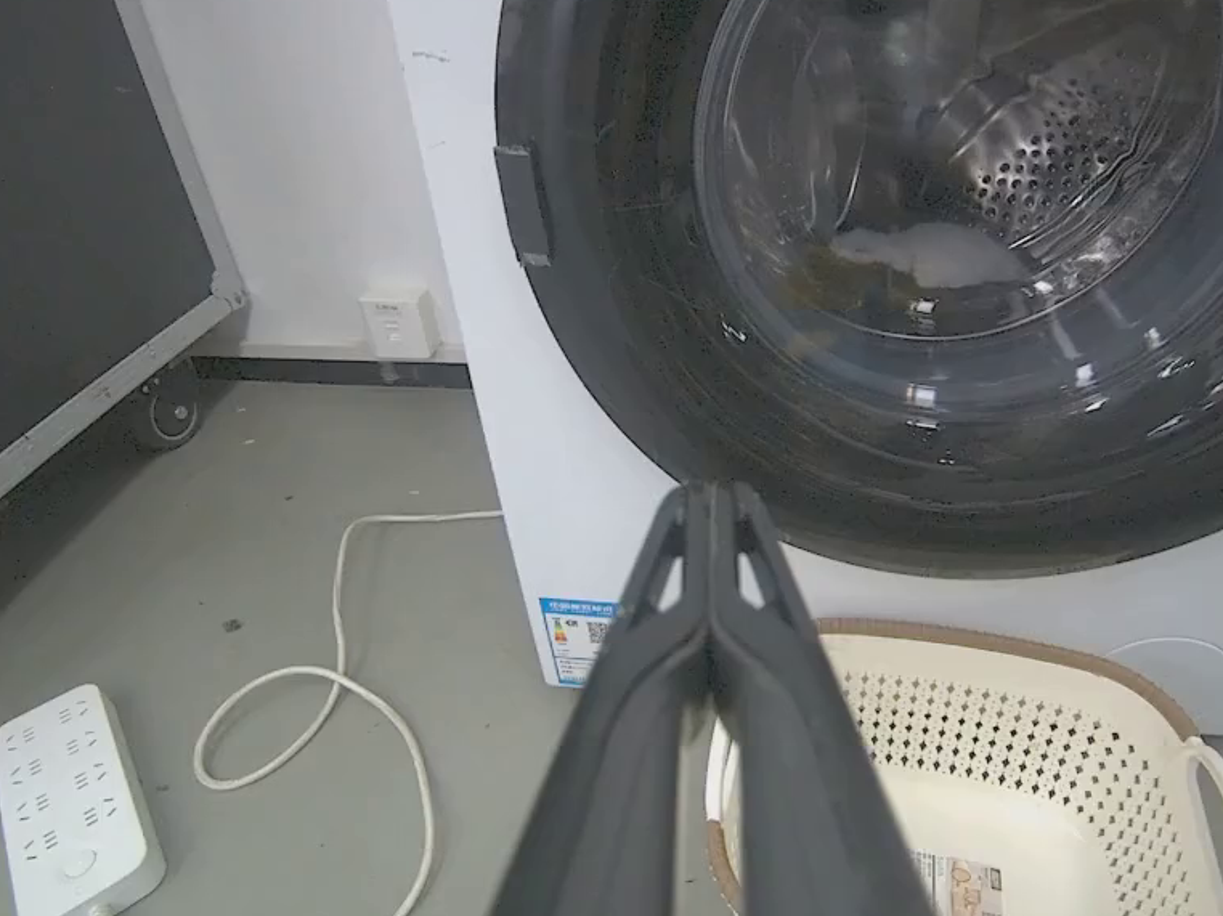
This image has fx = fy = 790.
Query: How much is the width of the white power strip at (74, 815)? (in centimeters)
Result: Roughly 10.7 centimeters.
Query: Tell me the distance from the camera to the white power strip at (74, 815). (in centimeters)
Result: Roughly 62.2 centimeters.
